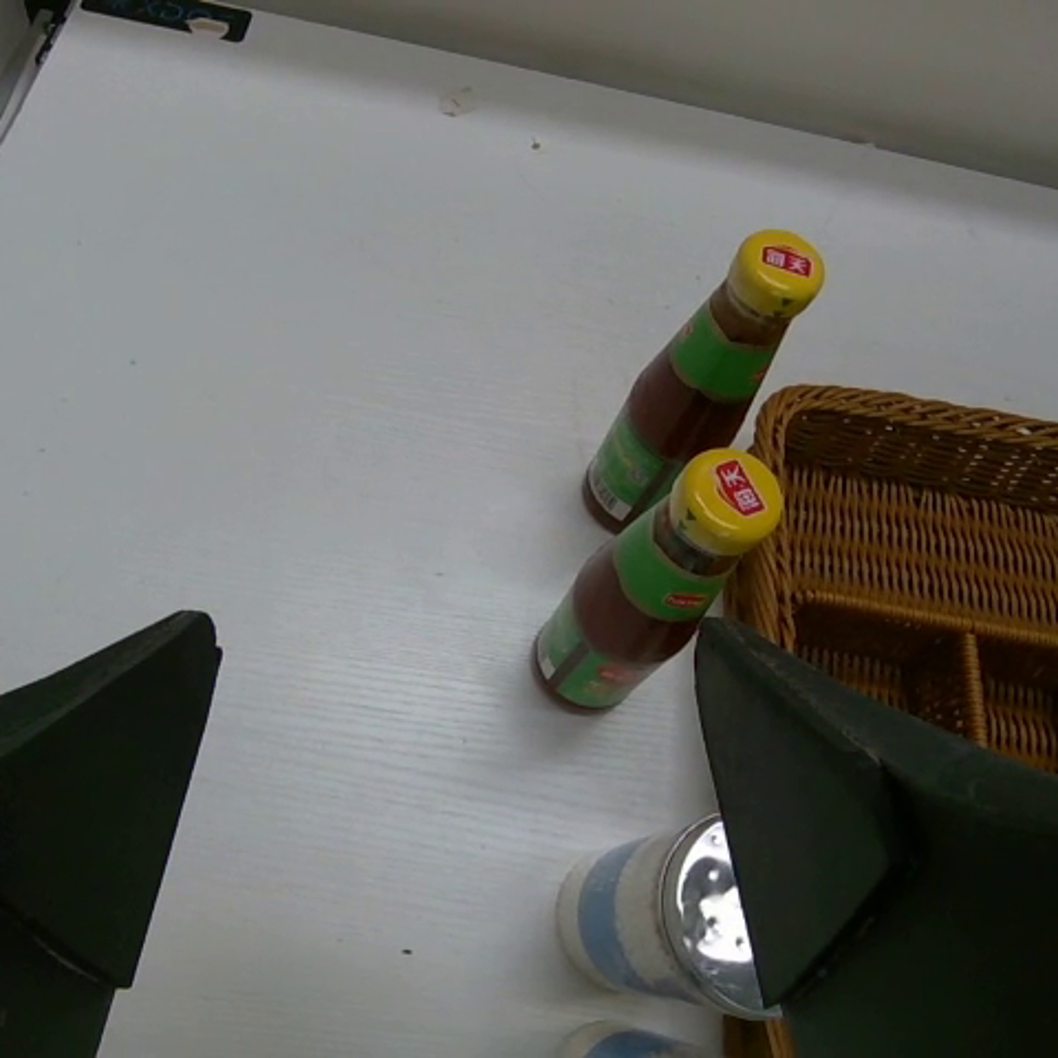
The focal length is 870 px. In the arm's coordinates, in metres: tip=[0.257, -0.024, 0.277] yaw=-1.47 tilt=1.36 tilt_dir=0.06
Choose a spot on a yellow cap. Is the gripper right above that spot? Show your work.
Yellow cap: pixel (774, 274)
Going straight down, the gripper lands at: (363, 843)
Gap right in the picture: about 0.125 m
Gap up in the picture: about 0.172 m
Picture right, in the arm's axes = (cos(yaw), sin(yaw)) = (cos(-1.47), sin(-1.47)) = (0.101, -0.995)
Picture up, in the arm's axes = (-sin(yaw), cos(yaw)) = (0.995, 0.101)
Move = gap right * picture right + gap up * picture up = 0.125 * (0.101, -0.995) + 0.172 * (0.995, 0.101) = (0.184, -0.107) m
Target = tip + move = (0.257, -0.024) + (0.184, -0.107) = (0.441, -0.131) m
Distance to move = sqrt(0.184^2 + (-0.107)^2) = 0.213 m
Lined up (within 0.02 m)? 0.213 >= 0.02, so no
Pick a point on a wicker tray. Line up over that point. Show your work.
Wicker tray: pixel (990, 571)
Going straight down, the gripper lands at: (363, 843)
Gap right in the picture: about 0.343 m
Gap up in the picture: about 0.151 m
Picture right, in the arm's axes = (cos(yaw), sin(yaw)) = (cos(-1.47), sin(-1.47)) = (0.101, -0.995)
Picture up, in the arm's axes = (-sin(yaw), cos(yaw)) = (0.995, 0.101)
Move = gap right * picture right + gap up * picture up = 0.343 * (0.101, -0.995) + 0.151 * (0.995, 0.101) = (0.185, -0.326) m
Target = tip + move = (0.257, -0.024) + (0.185, -0.326) = (0.442, -0.350) m
Distance to move = sqrt(0.185^2 + (-0.326)^2) = 0.375 m
Lined up already (within 0.02 m)? 0.375 >= 0.02, so no
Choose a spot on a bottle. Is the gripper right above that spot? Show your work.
Bottle: pixel (686, 406)
Going straight down, the gripper lands at: (363, 843)
Gap right in the picture: about 0.121 m
Gap up in the picture: about 0.166 m
Picture right, in the arm's axes = (cos(yaw), sin(yaw)) = (cos(-1.47), sin(-1.47)) = (0.101, -0.995)
Picture up, in the arm's axes = (-sin(yaw), cos(yaw)) = (0.995, 0.101)
Move = gap right * picture right + gap up * picture up = 0.121 * (0.101, -0.995) + 0.166 * (0.995, 0.101) = (0.177, -0.104) m
Target = tip + move = (0.257, -0.024) + (0.177, -0.104) = (0.434, -0.128) m
Distance to move = sqrt(0.177^2 + (-0.104)^2) = 0.205 m
Lined up (within 0.02 m)? 0.205 >= 0.02, so no
